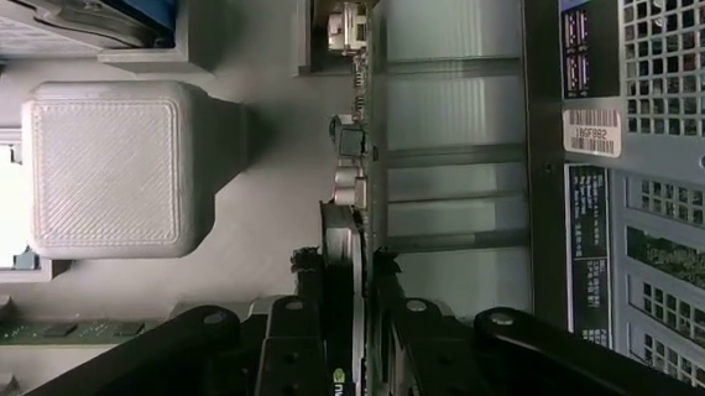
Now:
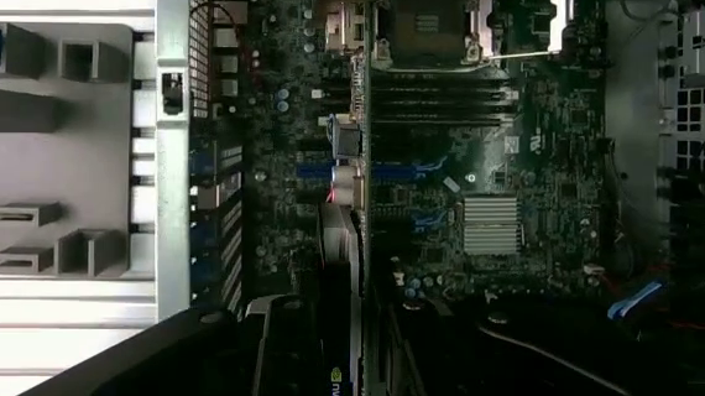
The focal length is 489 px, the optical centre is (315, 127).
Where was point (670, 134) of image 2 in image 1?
out of view
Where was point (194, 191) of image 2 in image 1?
out of view
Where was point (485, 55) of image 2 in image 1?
out of view
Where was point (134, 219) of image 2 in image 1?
hidden
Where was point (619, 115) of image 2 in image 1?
out of view
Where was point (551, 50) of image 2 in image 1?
out of view
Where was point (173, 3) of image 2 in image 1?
out of view
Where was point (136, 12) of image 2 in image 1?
out of view
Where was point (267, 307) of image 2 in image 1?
on the gripper
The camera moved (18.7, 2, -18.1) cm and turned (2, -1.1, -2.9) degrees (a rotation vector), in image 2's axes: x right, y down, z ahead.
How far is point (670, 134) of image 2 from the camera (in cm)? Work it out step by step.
In image 1: out of view, so can't triangulate
Estimated depth ≈ 39.1 cm
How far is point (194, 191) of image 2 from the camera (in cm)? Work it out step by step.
In image 1: out of view, so can't triangulate
Estimated depth ≈ 27.1 cm
